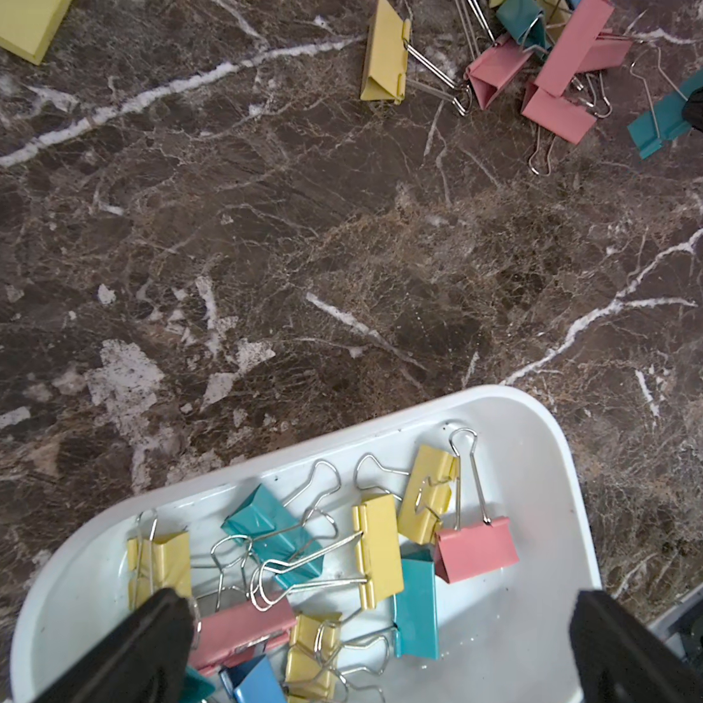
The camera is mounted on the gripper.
From the camera's view, the space between the yellow clip at (379,560) and the pink clip at (493,69) lies on which side of the pink clip at (493,69), left or right?
left
In a left-right flipped copy of this image, is the pink clip at (493,69) to the right or left of the gripper?
left
